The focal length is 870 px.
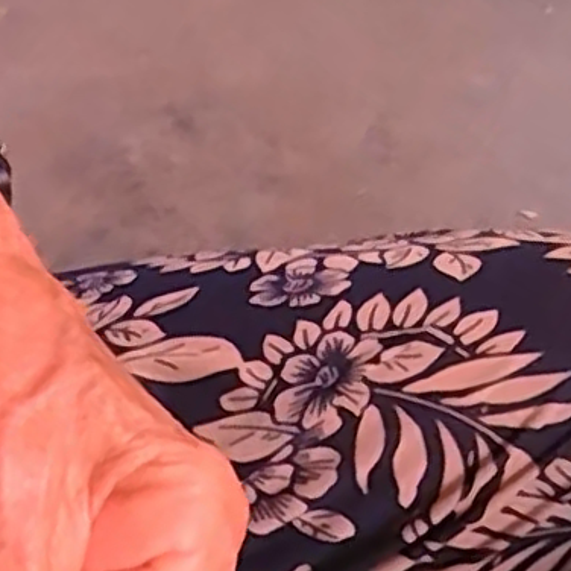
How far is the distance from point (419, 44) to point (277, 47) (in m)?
0.171

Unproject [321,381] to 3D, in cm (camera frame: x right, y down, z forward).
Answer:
(1.0, 2.7, 25.9)

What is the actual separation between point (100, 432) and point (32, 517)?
0.020m

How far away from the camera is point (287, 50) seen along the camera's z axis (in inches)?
39.86

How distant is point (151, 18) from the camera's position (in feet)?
3.597

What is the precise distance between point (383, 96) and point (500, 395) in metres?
0.704

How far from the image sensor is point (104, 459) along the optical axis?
0.157 metres

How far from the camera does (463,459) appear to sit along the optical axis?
0.862ft

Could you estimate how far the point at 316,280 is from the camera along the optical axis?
0.910 ft

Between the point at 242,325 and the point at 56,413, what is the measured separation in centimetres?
12.0

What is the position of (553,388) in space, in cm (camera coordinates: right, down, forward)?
(7.9, 3.0, 26.4)

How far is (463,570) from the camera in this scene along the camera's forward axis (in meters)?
0.275

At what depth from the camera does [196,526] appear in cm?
15.9

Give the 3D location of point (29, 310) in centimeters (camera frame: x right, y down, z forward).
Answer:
(-4.7, 0.4, 16.5)

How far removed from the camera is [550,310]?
270 mm

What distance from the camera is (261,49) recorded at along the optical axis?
1026mm

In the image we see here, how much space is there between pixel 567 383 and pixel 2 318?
0.564 ft
